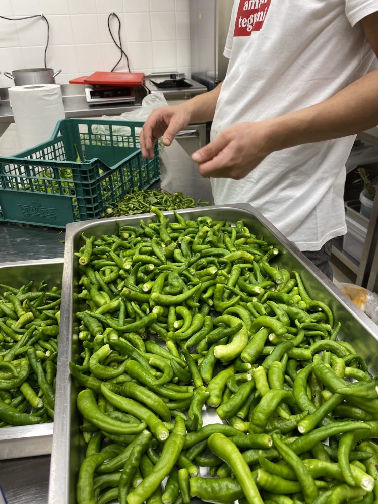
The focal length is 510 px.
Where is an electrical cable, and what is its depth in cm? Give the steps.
Position in the image: (115, 42)
Opposite edges: (112, 12), (129, 71)
Apparent span = √((129 - 112)² + (71 - 12)²) = 61 px
Actual span ≈ 32.6 cm
Depth = focal length · actual span / apparent span = 510 · 32.6 / 61 = 272.6 cm
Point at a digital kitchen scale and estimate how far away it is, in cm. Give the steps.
Position in the image: (110, 86)
Opposite edges: (70, 82), (143, 83)
Apparent span = √((143 - 70)² + (83 - 82)²) = 73 px
Actual span ≈ 34.4 cm
Depth = focal length · actual span / apparent span = 510 · 34.4 / 73 = 240.3 cm
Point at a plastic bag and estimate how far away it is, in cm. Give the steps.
Position in the image: (135, 116)
Opposite edges: (94, 131), (166, 101)
Apparent span = √((166 - 94)² + (131 - 101)²) = 78 px
Actual span ≈ 30.5 cm
Depth = focal length · actual span / apparent span = 510 · 30.5 / 78 = 199.4 cm
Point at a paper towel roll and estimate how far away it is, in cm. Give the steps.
Position in the image: (36, 112)
Opposite edges: (29, 147), (40, 84)
Apparent span = √((40 - 29)² + (147 - 84)²) = 64 px
Actual span ≈ 21.6 cm
Depth = focal length · actual span / apparent span = 510 · 21.6 / 64 = 172.1 cm
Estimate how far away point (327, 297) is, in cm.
117.3
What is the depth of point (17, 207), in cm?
153.7
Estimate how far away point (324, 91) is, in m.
1.295
